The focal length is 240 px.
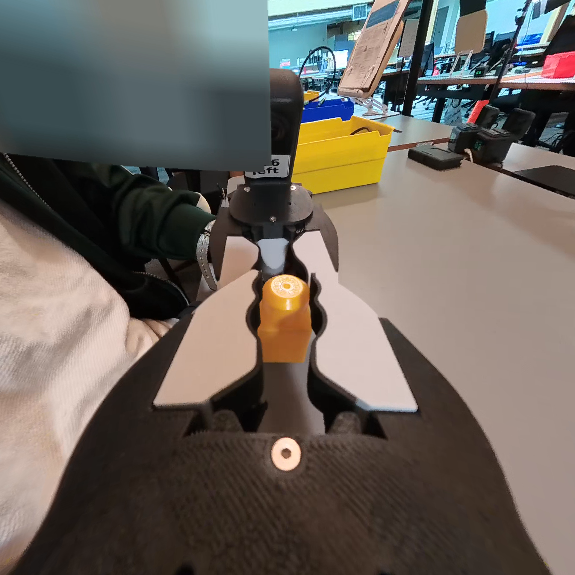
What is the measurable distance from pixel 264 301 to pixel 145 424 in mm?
81

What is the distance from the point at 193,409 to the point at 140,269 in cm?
35.3

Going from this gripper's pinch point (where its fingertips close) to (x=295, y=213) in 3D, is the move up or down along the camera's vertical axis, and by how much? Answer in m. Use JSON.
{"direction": "up", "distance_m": 0.055}

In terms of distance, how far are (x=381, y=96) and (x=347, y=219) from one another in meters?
6.076

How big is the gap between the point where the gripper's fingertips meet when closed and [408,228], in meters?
0.317

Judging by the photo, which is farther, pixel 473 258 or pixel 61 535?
pixel 473 258

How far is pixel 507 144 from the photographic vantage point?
0.516 meters

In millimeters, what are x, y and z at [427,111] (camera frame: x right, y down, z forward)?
(2836, -3578, 4897)

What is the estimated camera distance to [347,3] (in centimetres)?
461.9

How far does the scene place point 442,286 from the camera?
28.2 cm

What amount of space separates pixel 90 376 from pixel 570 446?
35.5 centimetres

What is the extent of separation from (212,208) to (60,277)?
2.947ft

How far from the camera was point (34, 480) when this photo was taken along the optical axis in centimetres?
14.8

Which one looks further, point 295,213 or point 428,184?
point 428,184

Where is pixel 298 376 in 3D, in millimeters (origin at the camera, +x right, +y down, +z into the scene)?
(10, 81, 218)

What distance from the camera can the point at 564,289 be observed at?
10.20 inches

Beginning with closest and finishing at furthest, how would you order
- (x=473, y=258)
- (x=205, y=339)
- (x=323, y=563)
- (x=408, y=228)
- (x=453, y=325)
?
(x=323, y=563) < (x=205, y=339) < (x=453, y=325) < (x=473, y=258) < (x=408, y=228)

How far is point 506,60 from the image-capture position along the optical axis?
154.1cm

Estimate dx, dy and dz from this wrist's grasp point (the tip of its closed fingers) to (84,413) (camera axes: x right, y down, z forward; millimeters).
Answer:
(-158, 105, 42)

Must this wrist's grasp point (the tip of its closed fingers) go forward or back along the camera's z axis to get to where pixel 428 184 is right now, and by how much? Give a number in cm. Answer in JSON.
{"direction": "forward", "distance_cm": 35.4}

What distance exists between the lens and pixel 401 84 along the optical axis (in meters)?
3.528

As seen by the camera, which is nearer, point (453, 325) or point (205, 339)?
point (205, 339)

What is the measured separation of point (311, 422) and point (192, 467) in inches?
6.35

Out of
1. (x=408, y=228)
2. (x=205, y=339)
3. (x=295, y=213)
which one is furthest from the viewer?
(x=408, y=228)

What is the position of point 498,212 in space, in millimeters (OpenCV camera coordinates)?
(340, -121, 390)

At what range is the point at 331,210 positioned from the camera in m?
0.457

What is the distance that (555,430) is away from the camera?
168 millimetres
